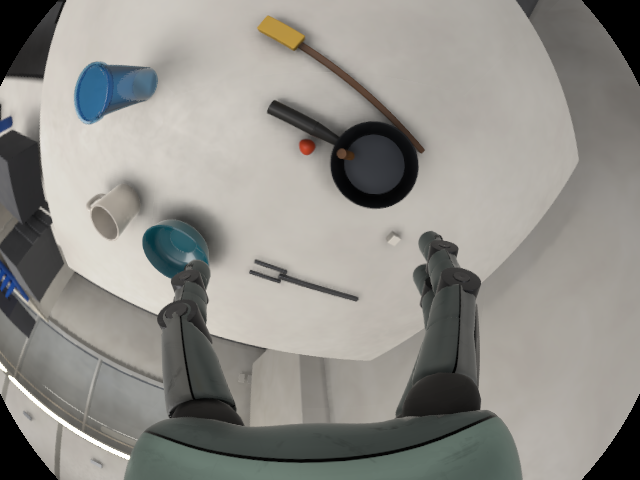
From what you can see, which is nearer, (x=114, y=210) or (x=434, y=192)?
(x=114, y=210)

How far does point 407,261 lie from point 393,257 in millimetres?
45

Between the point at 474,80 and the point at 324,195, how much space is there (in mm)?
345

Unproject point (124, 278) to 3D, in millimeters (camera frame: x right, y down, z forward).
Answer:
(-586, 115, 444)

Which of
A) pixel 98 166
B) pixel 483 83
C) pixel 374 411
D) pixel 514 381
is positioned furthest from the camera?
pixel 374 411

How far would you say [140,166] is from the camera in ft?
0.892

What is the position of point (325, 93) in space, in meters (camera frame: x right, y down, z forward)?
(0.008, -0.203, 0.248)

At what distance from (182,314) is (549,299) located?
0.944 m

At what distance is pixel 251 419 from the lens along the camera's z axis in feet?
5.775

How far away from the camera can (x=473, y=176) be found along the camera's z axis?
0.340 metres

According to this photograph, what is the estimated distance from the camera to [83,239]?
0.341 m

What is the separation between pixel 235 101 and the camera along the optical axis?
9.50 inches

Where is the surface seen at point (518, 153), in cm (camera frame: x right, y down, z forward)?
(44.2, -19.2, 30.1)

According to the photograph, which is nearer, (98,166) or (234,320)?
(98,166)

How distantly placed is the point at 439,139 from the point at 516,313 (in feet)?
2.389

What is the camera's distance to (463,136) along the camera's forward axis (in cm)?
28.9

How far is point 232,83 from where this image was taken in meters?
0.224

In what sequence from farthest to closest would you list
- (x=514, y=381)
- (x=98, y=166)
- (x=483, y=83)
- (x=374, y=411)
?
(x=374, y=411) → (x=514, y=381) → (x=98, y=166) → (x=483, y=83)

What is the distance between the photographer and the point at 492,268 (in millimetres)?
547

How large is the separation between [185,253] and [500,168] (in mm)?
704

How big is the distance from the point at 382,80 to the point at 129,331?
3.275 meters

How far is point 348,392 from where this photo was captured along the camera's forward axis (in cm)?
112.6
